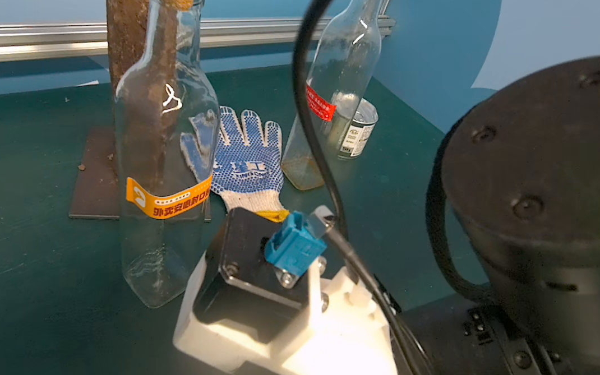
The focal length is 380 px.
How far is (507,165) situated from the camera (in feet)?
0.321

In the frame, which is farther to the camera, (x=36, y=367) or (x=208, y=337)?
(x=36, y=367)

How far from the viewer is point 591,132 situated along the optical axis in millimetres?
89

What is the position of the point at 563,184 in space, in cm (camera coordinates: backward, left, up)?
(-8.7, -5.9, 0.1)

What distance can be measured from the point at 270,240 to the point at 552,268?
2.96 inches

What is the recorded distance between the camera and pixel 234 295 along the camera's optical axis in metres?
0.113

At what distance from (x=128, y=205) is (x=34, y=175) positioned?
0.195 m

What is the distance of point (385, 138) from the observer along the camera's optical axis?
627 mm

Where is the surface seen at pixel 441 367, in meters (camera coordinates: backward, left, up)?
(-0.150, -0.055, -0.066)

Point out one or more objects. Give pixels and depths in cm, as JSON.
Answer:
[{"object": "flat brown metal plate", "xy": [96, 181], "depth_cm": 39.6}]

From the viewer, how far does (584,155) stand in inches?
3.45

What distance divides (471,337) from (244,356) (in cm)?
8.8

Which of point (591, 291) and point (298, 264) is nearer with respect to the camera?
point (591, 291)

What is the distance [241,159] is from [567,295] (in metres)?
0.413

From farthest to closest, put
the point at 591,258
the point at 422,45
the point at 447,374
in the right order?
the point at 422,45 → the point at 447,374 → the point at 591,258

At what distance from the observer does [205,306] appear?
0.117 metres

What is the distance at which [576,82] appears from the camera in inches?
3.89

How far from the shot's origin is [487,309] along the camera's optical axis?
0.151m
